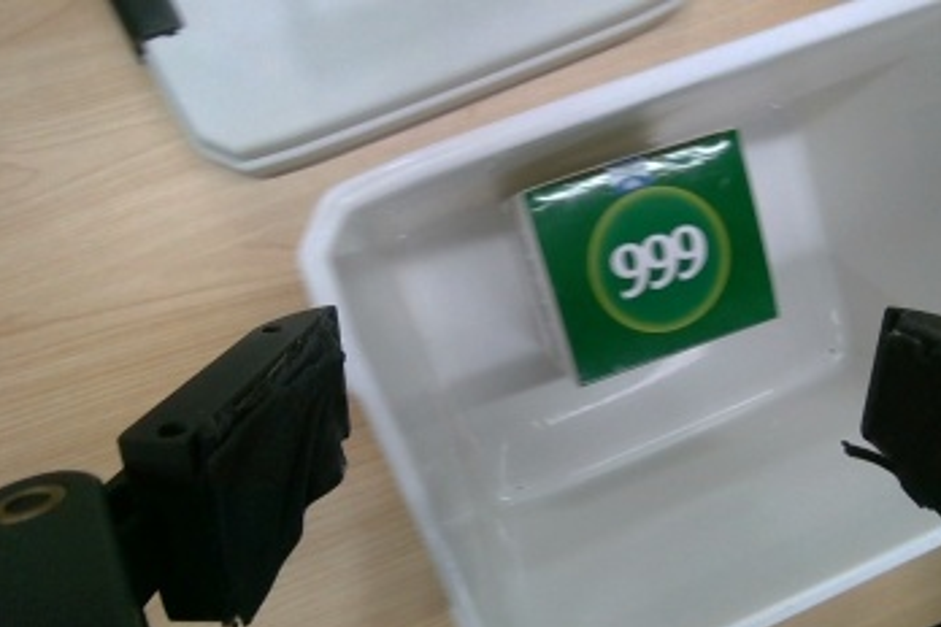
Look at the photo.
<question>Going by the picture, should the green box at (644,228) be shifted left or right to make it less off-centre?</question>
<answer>left</answer>
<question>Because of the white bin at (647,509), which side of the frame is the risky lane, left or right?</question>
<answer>right</answer>
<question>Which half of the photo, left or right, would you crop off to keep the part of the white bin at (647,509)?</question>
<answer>left</answer>
